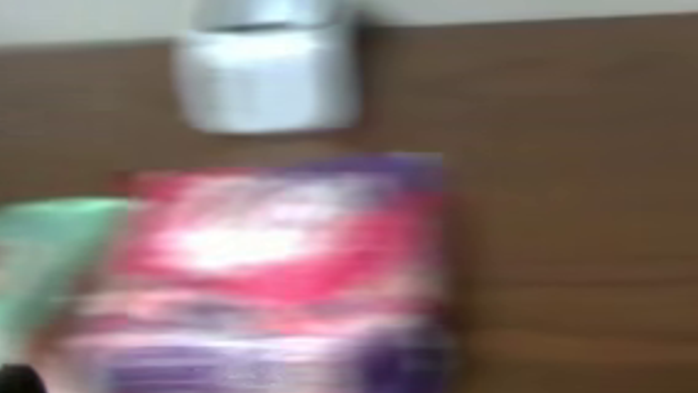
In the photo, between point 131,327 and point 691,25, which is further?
point 691,25

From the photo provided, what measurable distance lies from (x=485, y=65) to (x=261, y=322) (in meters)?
0.31

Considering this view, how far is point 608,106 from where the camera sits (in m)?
0.47

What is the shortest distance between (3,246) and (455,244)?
209 millimetres

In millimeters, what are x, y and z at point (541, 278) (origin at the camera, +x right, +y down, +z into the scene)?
(88, 37, 360)

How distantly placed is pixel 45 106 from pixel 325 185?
0.35 m

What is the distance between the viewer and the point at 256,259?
0.31 meters

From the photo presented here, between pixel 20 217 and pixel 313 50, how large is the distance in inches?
7.27

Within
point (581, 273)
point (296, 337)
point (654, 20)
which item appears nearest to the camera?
point (296, 337)

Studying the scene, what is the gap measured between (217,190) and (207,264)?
0.05 metres

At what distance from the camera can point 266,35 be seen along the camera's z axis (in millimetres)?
487

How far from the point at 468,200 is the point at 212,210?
141mm

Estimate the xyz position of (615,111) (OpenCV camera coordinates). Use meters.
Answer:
(0.160, -0.051, 0.463)

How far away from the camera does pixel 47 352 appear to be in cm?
33.6

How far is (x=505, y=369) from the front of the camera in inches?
12.65

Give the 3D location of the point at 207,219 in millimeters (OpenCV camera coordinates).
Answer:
(-57, 9, 337)

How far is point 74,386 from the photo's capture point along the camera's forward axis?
0.33m

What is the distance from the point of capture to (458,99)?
1.677 feet

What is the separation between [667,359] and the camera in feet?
1.01

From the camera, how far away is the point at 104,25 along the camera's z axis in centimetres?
69.2

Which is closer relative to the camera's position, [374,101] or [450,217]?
[450,217]

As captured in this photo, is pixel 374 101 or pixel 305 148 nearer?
pixel 305 148

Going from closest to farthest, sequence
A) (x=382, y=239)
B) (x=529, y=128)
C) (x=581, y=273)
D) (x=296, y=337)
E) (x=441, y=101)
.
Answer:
(x=296, y=337)
(x=382, y=239)
(x=581, y=273)
(x=529, y=128)
(x=441, y=101)
